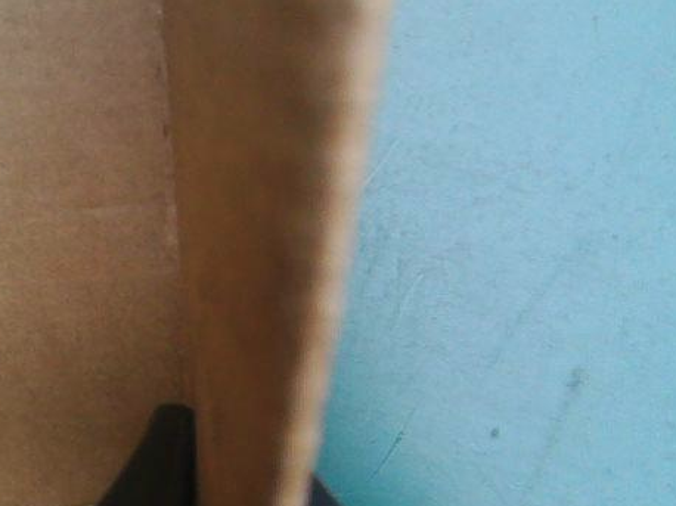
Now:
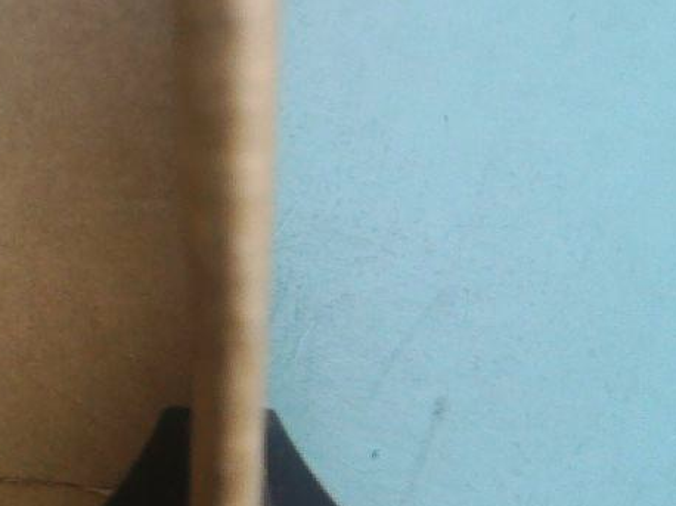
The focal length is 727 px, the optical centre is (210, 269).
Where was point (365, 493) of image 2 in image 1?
[481, 478]
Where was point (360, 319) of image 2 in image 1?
[480, 272]
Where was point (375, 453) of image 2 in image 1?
[495, 432]
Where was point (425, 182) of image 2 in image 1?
[567, 101]
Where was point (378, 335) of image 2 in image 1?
[501, 292]
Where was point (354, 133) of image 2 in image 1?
[477, 41]
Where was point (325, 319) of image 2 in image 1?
[436, 273]
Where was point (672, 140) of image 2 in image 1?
out of view
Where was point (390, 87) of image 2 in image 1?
out of view
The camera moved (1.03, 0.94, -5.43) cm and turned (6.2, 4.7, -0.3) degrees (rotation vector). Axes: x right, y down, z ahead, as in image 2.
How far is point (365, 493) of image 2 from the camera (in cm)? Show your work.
Same point in image 1: (481, 478)
Lens distortion: small
Corrected for the turn = (481, 478) rotated by (-6.2, -4.7, 0.3) degrees = (422, 561)
Parallax in y = 561 - 493 = 68 px
Pixels from centre = 561 - 269 = 292 px
Depth = (focal length * move down - pixels from centre * move ahead) / parallax = (727 * 0.94 - 292 * (-5.43)) / 68 = (683.38 - (-1585.56)) / 68 = 2268.94 / 68 = 33.4 cm
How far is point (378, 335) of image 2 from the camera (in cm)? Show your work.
Same point in image 1: (501, 292)
Lens distortion: small
Corrected for the turn = (501, 292) rotated by (-6.2, -4.7, 0.3) degrees = (436, 371)
Parallax in x = 436 - 378 = 58 px
Pixels from centre = 436 - 210 = 226 px
Depth = (focal length * move right - pixels from centre * move ahead) / parallax = (727 * 1.03 - 226 * (-5.43)) / 58 = (748.81 - (-1227.18)) / 58 = 1975.99 / 58 = 34.1 cm
